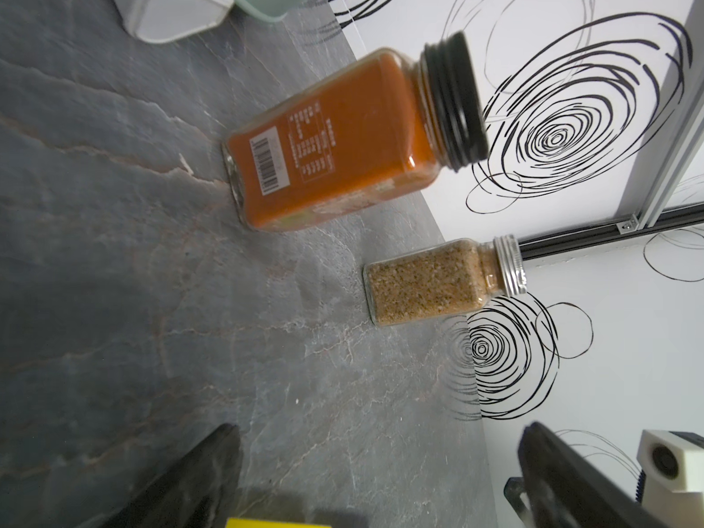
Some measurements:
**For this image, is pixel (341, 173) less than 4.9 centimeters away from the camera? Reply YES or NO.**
NO

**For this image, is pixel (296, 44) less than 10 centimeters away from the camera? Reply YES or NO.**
NO

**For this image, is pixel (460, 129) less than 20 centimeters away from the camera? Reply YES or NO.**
YES

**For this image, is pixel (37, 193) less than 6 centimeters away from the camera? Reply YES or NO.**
NO

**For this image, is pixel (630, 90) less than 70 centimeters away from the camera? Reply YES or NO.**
YES

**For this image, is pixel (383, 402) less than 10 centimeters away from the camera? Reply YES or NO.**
NO

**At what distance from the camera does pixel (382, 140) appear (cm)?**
10

